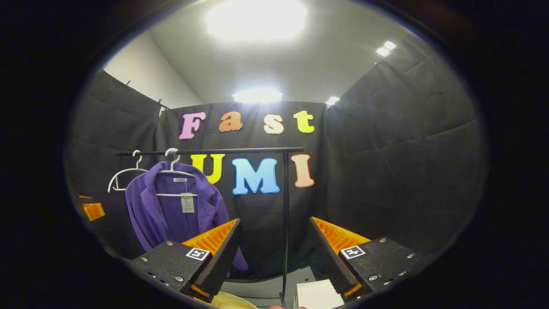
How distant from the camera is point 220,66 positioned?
1867 mm

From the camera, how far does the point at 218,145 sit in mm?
1114

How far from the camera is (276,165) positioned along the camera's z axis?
108.3 centimetres

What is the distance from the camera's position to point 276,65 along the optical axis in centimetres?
204.9

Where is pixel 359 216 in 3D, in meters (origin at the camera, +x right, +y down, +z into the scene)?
(0.507, 0.405, 0.647)

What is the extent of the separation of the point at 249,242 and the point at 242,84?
316.1 centimetres

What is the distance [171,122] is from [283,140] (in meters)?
1.207

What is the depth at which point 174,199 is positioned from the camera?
14.77 inches

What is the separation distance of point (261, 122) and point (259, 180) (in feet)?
1.954

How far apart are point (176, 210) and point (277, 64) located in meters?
2.776

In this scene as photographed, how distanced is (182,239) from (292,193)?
83.6 cm

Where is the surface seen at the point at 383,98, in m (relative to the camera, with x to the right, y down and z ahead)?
(0.589, -0.366, 0.505)

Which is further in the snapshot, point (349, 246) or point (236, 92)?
point (236, 92)

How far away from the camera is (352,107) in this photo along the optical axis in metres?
0.825

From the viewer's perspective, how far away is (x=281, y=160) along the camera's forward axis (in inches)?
43.48

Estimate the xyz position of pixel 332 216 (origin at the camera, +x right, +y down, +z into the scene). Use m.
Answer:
(0.450, 0.520, 0.926)

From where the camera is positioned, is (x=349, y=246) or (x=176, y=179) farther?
(x=176, y=179)

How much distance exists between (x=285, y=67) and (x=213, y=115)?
192.2cm

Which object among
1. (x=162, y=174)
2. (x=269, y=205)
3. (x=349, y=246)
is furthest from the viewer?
(x=269, y=205)

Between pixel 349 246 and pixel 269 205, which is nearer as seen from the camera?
pixel 349 246

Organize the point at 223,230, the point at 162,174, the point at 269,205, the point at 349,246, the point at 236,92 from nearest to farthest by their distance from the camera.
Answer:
the point at 349,246
the point at 223,230
the point at 162,174
the point at 269,205
the point at 236,92

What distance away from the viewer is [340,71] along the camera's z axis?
207.7 centimetres

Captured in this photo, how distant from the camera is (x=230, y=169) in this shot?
1041 millimetres
